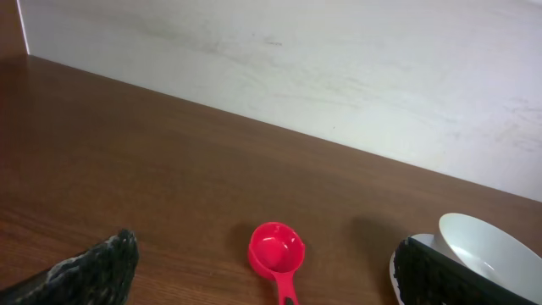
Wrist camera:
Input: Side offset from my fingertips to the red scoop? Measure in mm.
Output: right 5 mm
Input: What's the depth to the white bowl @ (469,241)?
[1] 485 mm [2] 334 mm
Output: [2]
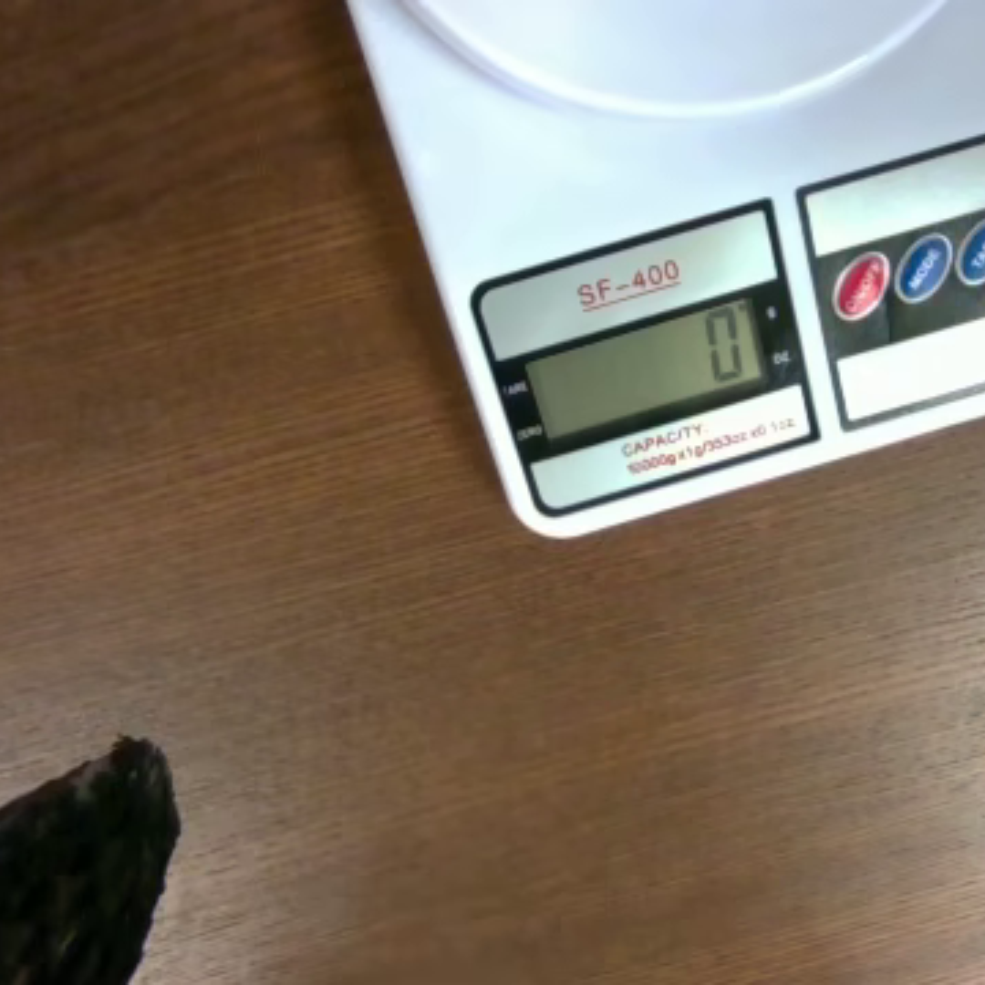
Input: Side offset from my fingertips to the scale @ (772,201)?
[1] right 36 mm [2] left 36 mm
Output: [1]
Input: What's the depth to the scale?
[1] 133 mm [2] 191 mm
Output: [2]
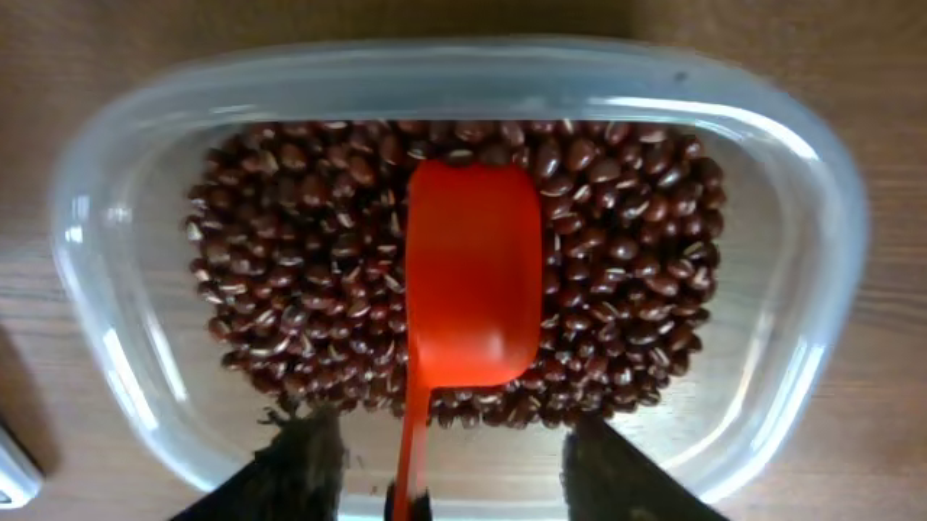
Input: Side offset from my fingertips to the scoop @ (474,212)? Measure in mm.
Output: right 3 mm
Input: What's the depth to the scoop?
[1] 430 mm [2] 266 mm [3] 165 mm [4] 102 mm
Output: [4]
